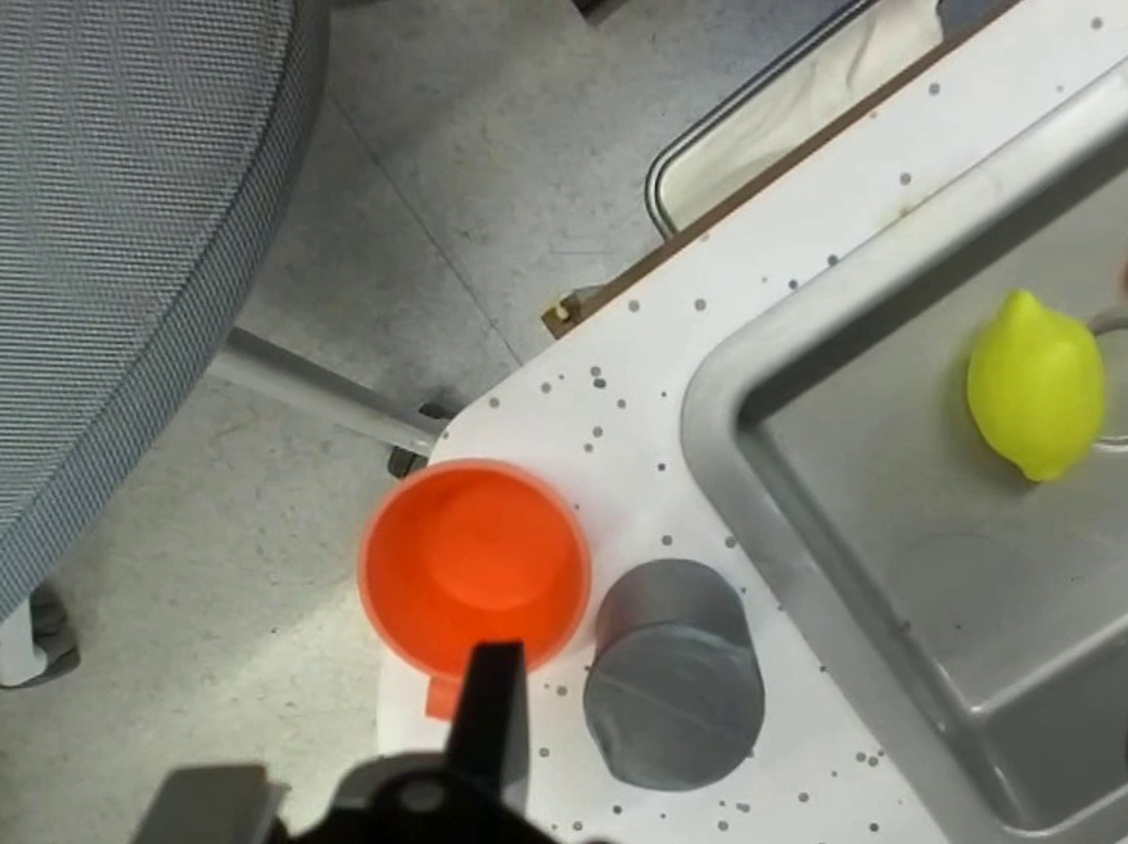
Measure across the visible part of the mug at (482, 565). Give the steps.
Physical size ≈ 6.3 cm
Opposite edges: (377, 631), (568, 513)
Size in the image = √((568 - 377)² + (631 - 513)²) = 225 px
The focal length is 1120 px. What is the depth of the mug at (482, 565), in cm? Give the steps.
Depth = focal length · physical size / size in the image = 1120 · 6.3 / 225 = 31.4 cm
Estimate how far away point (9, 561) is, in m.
0.444
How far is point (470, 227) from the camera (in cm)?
82.9
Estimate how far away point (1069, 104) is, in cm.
28.1
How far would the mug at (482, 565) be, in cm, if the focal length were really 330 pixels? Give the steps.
Depth = focal length · physical size / size in the image = 330 · 6.3 / 225 = 9.2 cm
